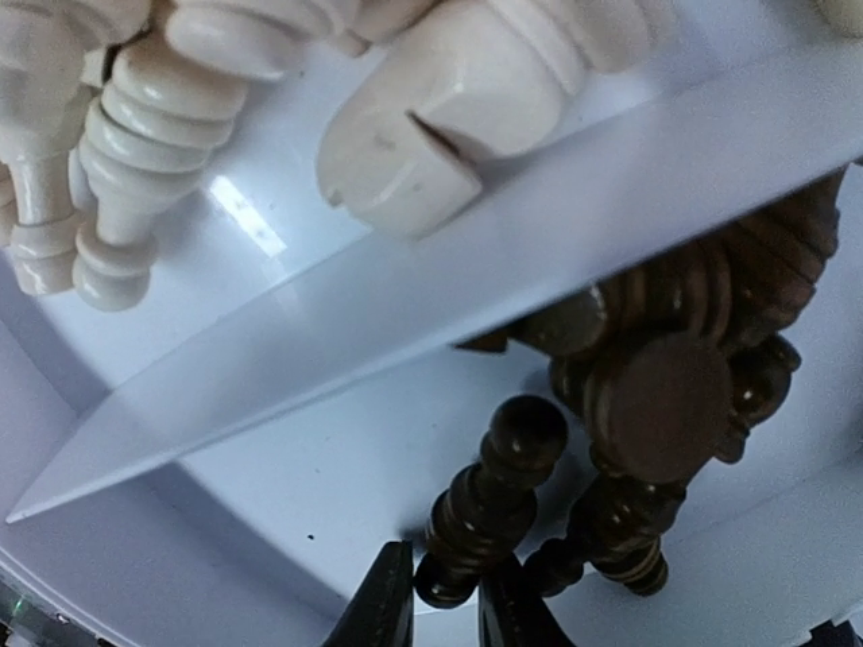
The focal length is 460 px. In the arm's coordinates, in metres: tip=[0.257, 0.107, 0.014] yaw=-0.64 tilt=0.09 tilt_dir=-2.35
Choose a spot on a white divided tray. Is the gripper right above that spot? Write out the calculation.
White divided tray: pixel (279, 309)
Where the gripper would land: (445, 564)
Offset right in the image ~ -0.019 m
Offset up in the image ~ 0.068 m
Image right, in the arm's axes = (cos(yaw), sin(yaw)) = (cos(-0.64), sin(-0.64)) = (0.802, -0.597)
Image up, in the arm's axes = (-sin(yaw), cos(yaw)) = (0.597, 0.802)
Move = offset right * image right + offset up * image up = -0.019 * (0.802, -0.597) + 0.068 * (0.597, 0.802) = (0.025, 0.066) m
Target = tip + move = (0.257, 0.107) + (0.025, 0.066) = (0.282, 0.173) m
Distance to move = sqrt(0.025**2 + 0.066**2) = 0.071 m
Lined up (within 0.02 m)? 0.071 >= 0.02, so no
